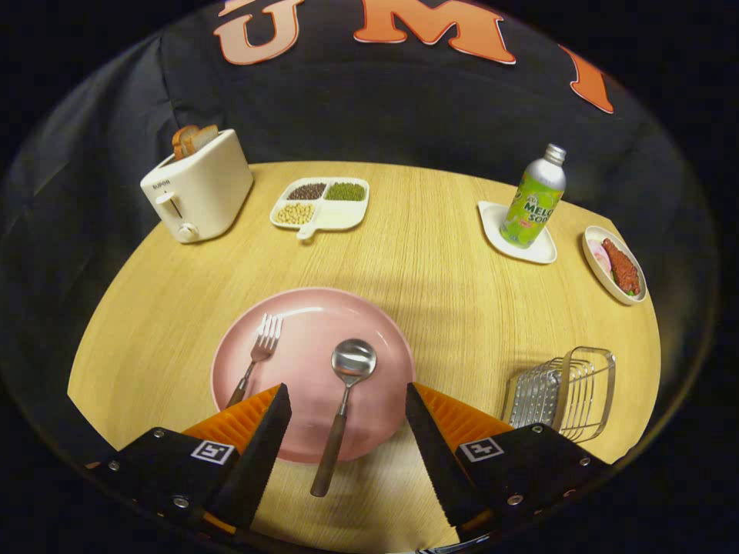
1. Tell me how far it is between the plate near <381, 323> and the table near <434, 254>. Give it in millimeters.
approx. 154 mm
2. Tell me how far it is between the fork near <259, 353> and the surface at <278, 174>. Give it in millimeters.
approx. 491 mm
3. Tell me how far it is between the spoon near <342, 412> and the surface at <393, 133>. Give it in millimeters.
approx. 670 mm
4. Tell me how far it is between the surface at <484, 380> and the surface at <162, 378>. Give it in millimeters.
approx. 392 mm
